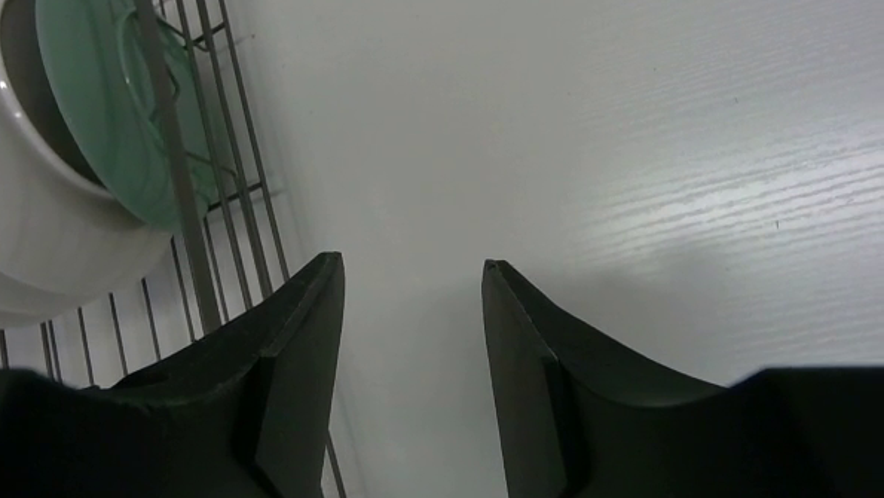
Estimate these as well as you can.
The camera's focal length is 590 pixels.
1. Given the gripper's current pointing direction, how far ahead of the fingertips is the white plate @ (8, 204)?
7.3 cm
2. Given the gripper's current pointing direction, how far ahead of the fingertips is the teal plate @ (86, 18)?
15.5 cm
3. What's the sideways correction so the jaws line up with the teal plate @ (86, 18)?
14.9 cm to the left
